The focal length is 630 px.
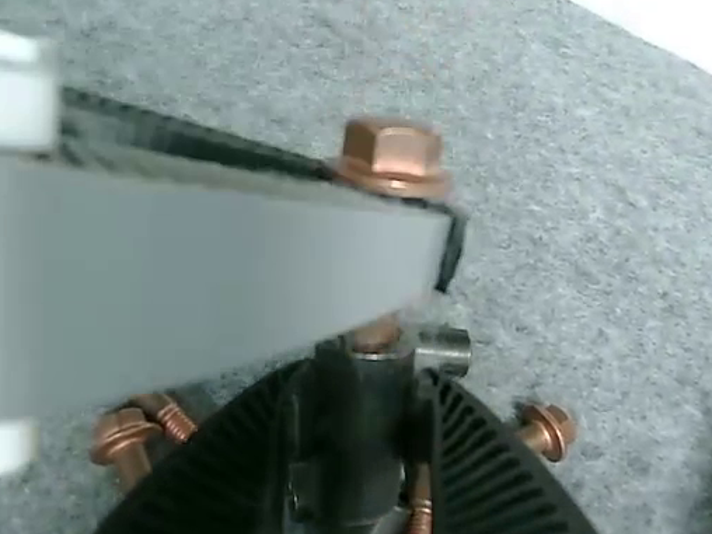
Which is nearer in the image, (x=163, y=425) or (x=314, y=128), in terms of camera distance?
(x=163, y=425)

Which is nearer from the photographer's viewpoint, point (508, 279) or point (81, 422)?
point (81, 422)

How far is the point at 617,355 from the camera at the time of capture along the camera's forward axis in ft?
0.81

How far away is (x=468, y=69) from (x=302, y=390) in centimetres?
29.5

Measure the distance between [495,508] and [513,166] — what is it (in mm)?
250

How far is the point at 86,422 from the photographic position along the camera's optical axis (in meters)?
0.20

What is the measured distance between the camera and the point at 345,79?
1.118ft

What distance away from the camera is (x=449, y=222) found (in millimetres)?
100

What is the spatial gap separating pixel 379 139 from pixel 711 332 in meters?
0.23

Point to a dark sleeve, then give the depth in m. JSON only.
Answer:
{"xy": [353, 435], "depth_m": 0.119}

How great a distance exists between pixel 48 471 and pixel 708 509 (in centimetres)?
21.3

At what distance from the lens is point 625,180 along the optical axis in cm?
32.1

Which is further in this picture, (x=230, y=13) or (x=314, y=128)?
(x=230, y=13)

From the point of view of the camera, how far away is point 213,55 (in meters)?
0.34

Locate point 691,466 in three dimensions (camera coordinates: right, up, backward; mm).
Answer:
(120, -71, -221)

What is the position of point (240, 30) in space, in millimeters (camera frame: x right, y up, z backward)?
(-64, 132, -355)

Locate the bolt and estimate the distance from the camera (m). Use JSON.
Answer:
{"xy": [391, 157], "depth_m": 0.093}

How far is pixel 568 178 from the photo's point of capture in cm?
31.5

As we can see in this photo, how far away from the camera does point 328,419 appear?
121mm
